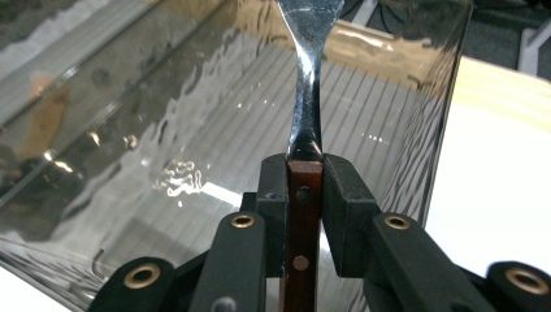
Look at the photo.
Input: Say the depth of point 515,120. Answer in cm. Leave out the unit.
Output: 23.6
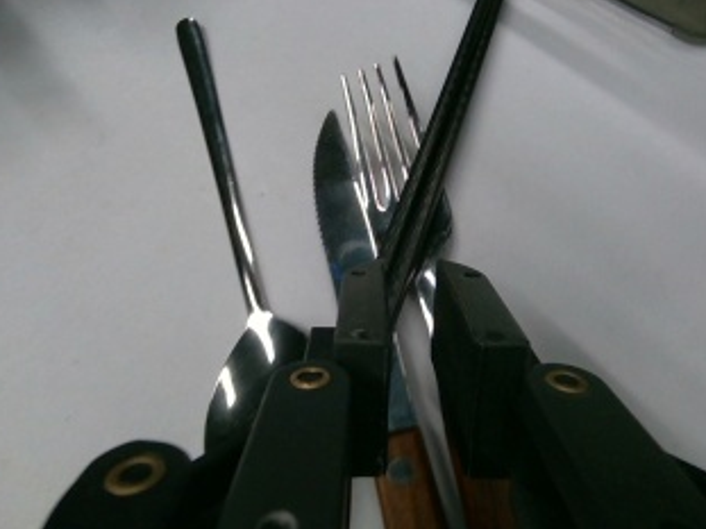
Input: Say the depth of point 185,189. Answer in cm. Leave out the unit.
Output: 17.1
